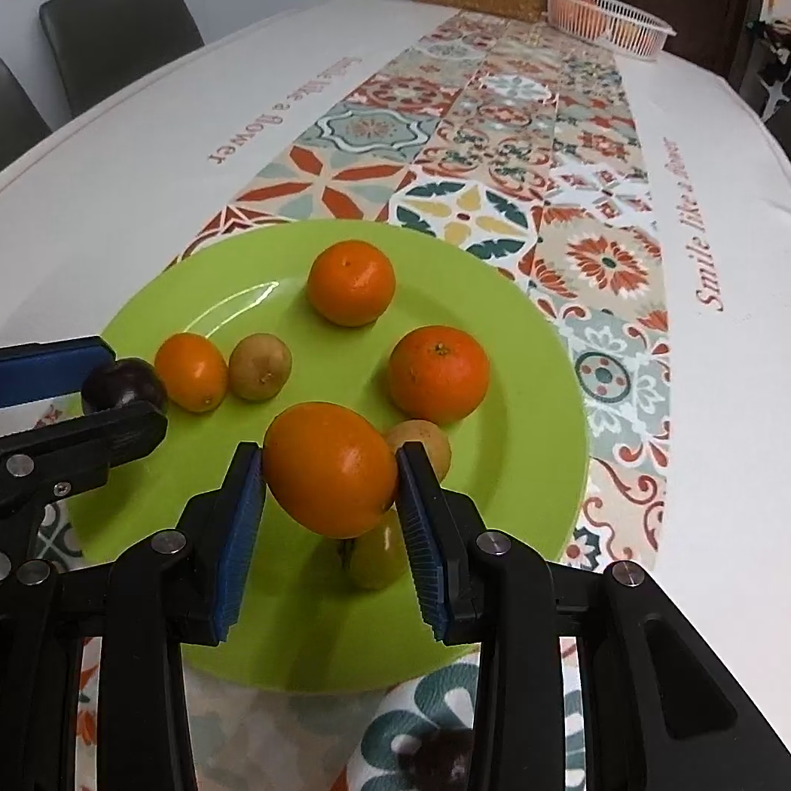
Operator: To grasp the tan fruit at 258,371, what opening width is needed? Report lengths in cm.
Robot: ~2.6 centimetres
Operator: Not the length, the width: how wide is the orange at 329,469? Report lengths in cm.
Robot: ~3.6 centimetres
Operator: Looking at this photo, what's the depth of the green plate at 308,633? Report lengths in cm.
Robot: ~13.1 centimetres
